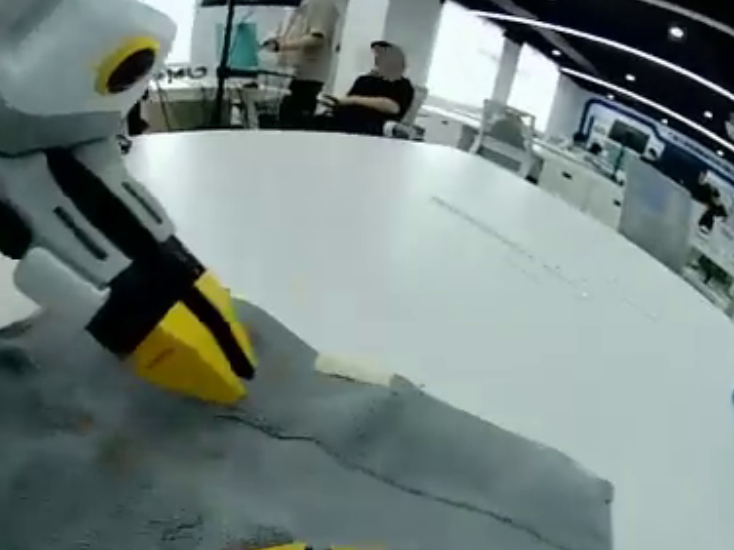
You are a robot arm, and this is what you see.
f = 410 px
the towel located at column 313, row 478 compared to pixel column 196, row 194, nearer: the towel located at column 313, row 478
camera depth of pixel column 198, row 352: 138 mm
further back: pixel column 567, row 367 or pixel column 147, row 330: pixel column 567, row 367
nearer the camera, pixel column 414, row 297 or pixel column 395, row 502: pixel column 395, row 502
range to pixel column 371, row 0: 3146 mm
